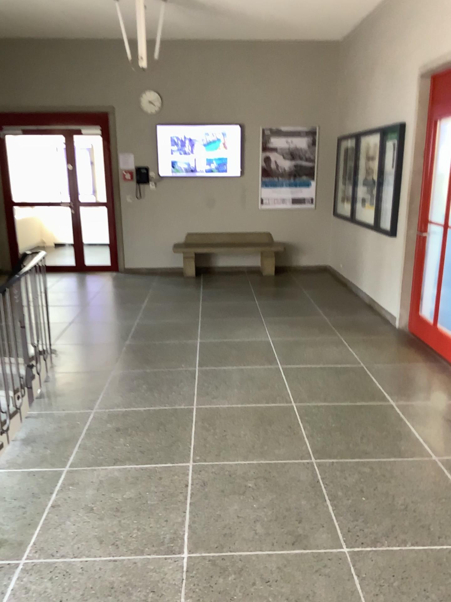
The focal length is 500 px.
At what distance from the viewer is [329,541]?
7.16ft

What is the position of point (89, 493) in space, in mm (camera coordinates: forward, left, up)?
(2516, 684, -1008)

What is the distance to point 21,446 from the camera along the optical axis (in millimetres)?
2928

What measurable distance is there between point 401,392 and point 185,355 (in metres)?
1.79

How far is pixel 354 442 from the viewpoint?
2965mm

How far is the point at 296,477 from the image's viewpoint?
2633 mm

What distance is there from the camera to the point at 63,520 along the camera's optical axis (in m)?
2.34

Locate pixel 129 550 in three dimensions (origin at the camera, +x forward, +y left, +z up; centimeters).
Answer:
(214, 41, -110)

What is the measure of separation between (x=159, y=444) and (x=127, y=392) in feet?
2.53

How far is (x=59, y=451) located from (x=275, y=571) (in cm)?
146

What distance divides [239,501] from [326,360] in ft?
6.56

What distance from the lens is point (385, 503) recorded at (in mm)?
2422

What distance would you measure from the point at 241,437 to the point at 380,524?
3.25 ft

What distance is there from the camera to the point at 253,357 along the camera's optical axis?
4277 millimetres

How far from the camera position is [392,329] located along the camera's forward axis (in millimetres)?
4977

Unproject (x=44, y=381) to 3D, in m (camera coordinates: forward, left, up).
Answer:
(3.85, 1.39, -0.67)

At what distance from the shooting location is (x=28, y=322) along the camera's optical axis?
11.2 feet

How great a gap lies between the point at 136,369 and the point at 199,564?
215 centimetres
